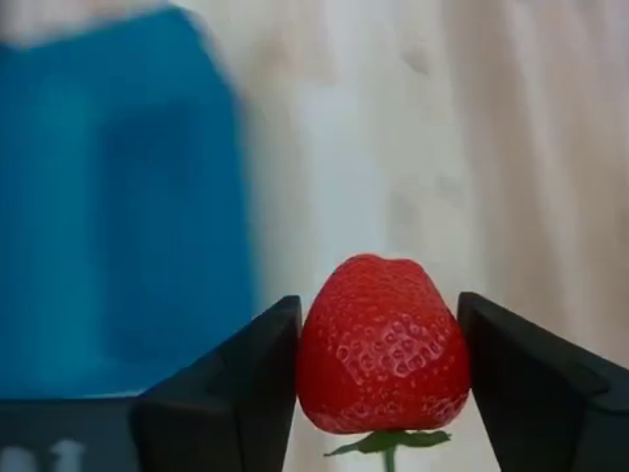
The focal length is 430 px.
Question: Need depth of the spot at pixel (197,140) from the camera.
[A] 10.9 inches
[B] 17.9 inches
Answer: [A]

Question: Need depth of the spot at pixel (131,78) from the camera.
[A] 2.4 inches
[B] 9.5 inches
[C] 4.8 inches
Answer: [B]

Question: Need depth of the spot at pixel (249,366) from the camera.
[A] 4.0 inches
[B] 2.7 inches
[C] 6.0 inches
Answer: [B]

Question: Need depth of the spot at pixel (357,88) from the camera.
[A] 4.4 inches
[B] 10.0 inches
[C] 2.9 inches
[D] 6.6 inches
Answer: [B]

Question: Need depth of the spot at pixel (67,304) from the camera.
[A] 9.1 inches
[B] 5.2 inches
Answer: [A]

